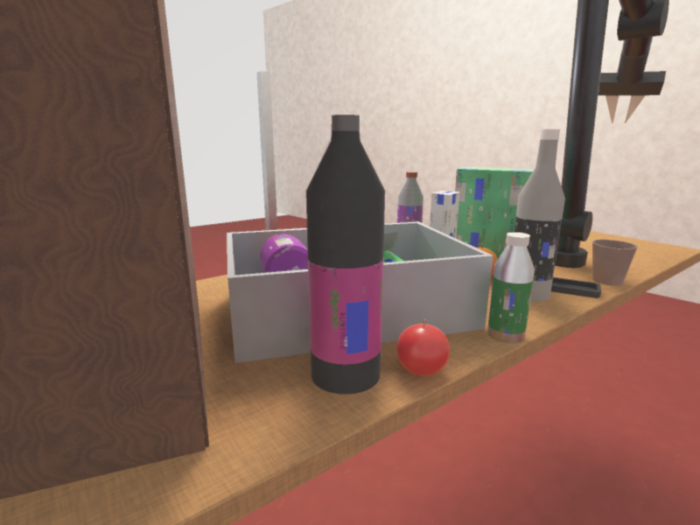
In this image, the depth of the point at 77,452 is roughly 36.0 centimetres.
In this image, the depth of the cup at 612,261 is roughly 82.7 centimetres.
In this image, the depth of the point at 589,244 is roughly 116.3 centimetres.
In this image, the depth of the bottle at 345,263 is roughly 44.3 centimetres.
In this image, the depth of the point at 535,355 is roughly 206.0 centimetres.
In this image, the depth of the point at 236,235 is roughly 75.8 centimetres.
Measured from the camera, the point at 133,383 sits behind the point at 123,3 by 7.4 centimetres.
